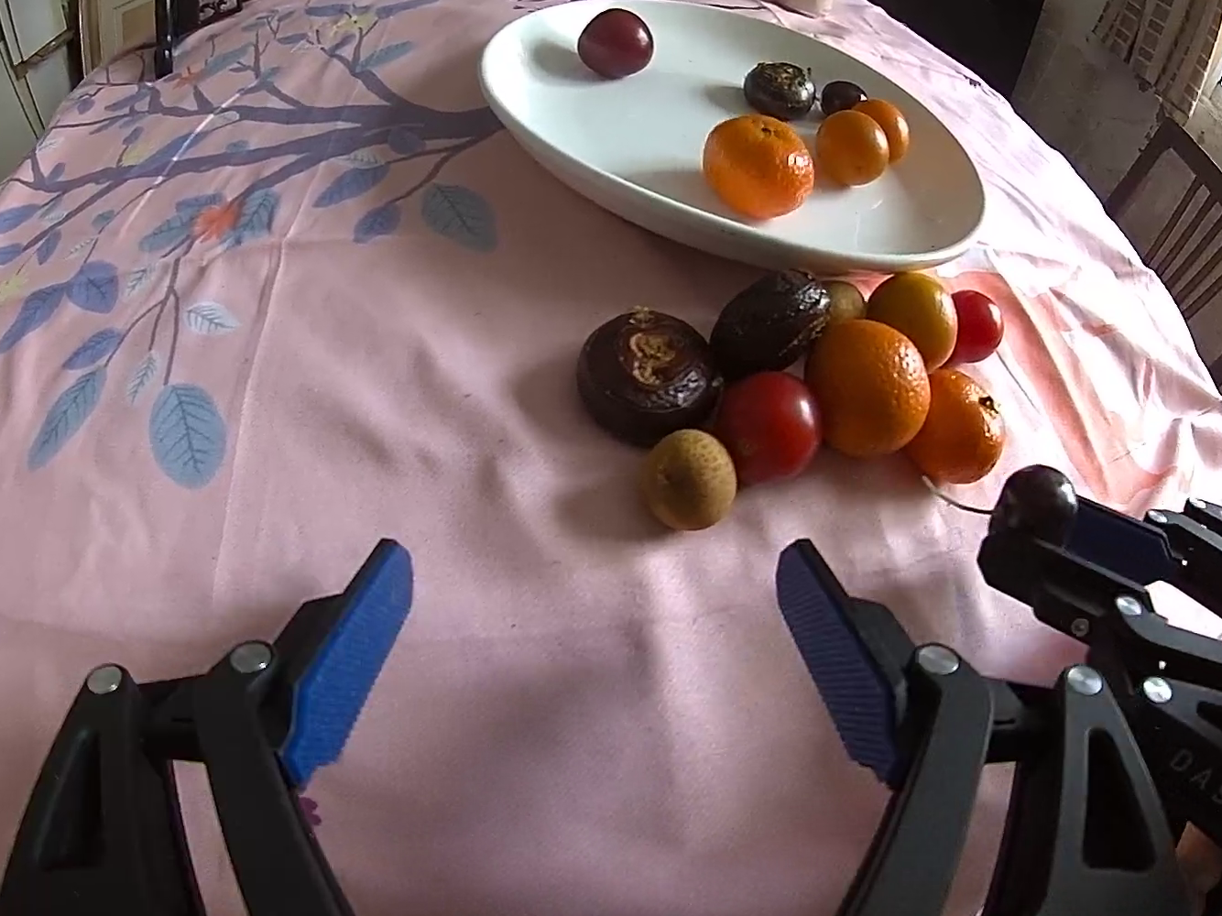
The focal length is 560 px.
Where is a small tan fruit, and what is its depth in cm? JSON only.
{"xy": [686, 480], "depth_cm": 13.4}
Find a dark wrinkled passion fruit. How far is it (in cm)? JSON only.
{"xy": [650, 381], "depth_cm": 15.0}
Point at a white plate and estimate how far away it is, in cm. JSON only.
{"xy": [626, 141], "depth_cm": 23.8}
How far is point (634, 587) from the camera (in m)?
0.14
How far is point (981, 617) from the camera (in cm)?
13.5
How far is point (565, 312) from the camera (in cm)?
18.4
